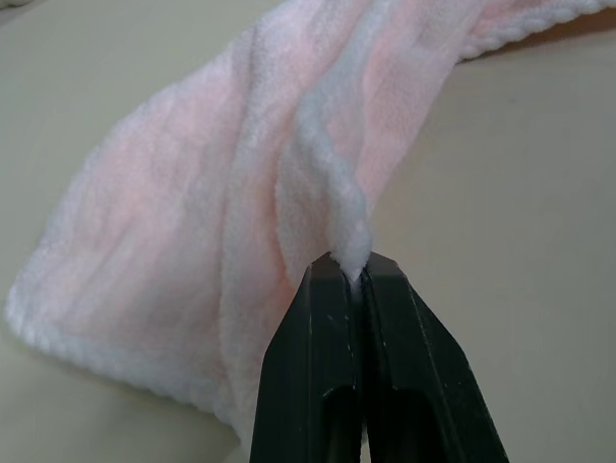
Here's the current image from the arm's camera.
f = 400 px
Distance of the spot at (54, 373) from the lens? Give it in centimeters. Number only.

14.2

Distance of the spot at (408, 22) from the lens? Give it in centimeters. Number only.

17.3

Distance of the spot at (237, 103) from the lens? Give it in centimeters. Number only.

19.1

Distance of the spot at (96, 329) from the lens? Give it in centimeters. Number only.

15.0

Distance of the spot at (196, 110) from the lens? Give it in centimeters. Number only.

19.4

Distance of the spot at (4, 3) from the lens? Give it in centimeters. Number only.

39.4

